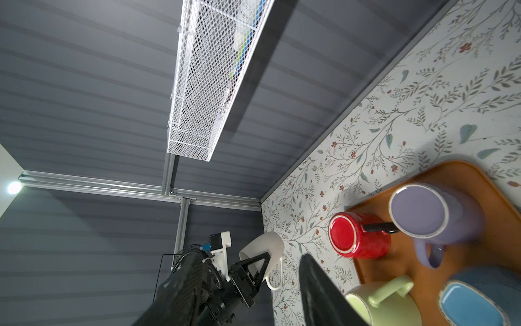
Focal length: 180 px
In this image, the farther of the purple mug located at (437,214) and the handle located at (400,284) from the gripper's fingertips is the handle.
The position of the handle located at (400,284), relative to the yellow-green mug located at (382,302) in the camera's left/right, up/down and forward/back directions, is 3.1 centimeters to the right, 2.7 centimeters up and 0.2 centimeters forward.
